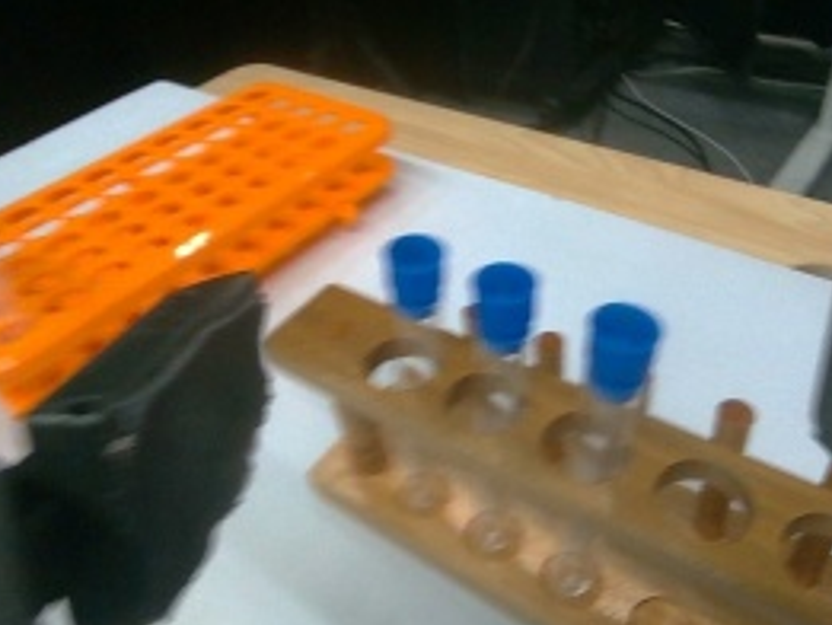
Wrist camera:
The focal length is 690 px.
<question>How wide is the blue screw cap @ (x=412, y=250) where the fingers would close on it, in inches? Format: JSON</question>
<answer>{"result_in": 0.5}</answer>
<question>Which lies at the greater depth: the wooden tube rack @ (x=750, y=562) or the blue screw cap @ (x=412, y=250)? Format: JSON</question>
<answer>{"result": "blue screw cap"}</answer>
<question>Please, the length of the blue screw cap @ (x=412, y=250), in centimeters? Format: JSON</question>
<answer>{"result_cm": 2.2}</answer>
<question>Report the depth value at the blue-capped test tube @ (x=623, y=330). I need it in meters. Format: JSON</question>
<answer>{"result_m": 0.152}</answer>
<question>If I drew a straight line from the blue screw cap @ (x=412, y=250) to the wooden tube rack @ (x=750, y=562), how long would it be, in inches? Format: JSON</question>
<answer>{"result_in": 4.2}</answer>
